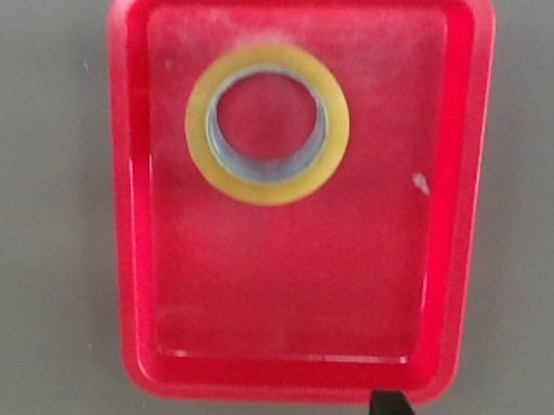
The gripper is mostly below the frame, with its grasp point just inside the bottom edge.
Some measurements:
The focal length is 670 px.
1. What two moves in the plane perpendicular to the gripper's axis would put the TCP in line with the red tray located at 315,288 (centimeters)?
Move the gripper 8.9 centimeters to the right and 8.4 centimeters down.
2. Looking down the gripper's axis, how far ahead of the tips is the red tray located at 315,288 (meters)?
0.366 meters more.
